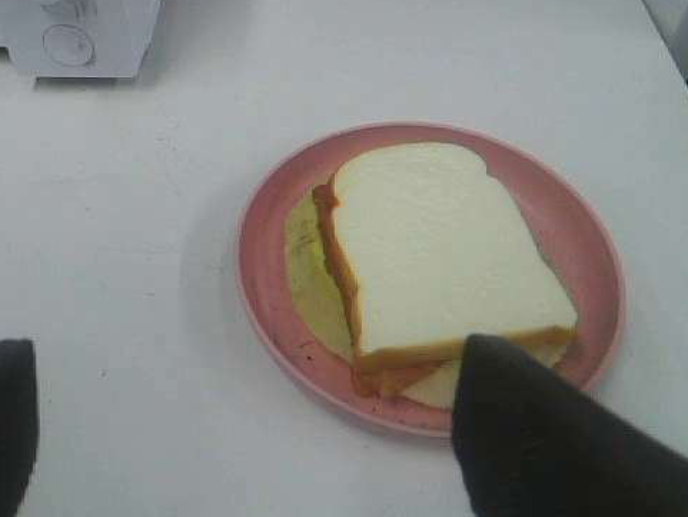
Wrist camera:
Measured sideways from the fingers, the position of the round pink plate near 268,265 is two centimetres to the right.
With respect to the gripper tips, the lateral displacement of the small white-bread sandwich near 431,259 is ten centimetres to the right.
